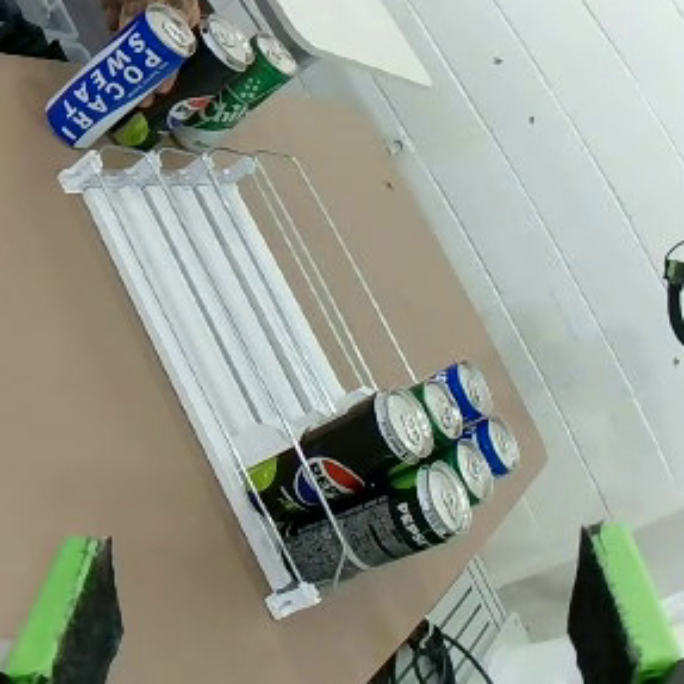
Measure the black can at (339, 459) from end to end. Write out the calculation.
True span ≈ 13.7 cm
Endpoints: (261, 503), (426, 412)
Apparent span = √((426 - 261)² + (503 - 412)²) = 188 px
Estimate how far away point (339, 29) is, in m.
1.42
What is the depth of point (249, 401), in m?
0.69
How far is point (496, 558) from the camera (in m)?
2.12
